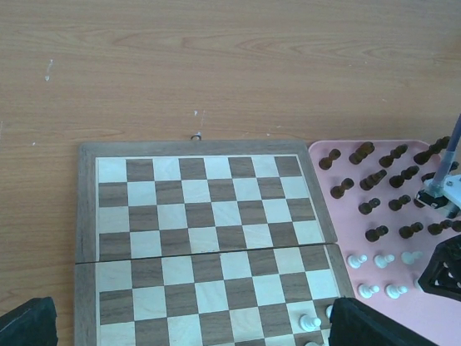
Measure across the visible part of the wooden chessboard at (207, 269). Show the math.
Physical span: about 28.4 cm
Edges: (76, 269), (344, 269)
Apparent span = 344 - 76 = 268 px
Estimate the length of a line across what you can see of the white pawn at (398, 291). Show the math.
Physical span: about 2.5 cm
Edges: (385, 291), (407, 291)
Apparent span = 407 - 385 = 22 px
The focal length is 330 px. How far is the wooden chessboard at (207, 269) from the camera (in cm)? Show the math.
Depth = focal length * physical span / apparent span = 330 * 28.4 / 268 = 35.0 cm
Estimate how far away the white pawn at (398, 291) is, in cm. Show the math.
Depth = focal length * physical span / apparent span = 330 * 2.5 / 22 = 37.5 cm
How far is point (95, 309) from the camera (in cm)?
29.9
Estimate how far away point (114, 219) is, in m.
0.34
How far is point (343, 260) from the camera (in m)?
0.36
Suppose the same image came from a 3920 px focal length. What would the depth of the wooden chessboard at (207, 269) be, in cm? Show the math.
Depth = focal length * physical span / apparent span = 3920 * 28.4 / 268 = 415.4 cm
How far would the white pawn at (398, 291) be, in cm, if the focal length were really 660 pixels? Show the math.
Depth = focal length * physical span / apparent span = 660 * 2.5 / 22 = 75.0 cm
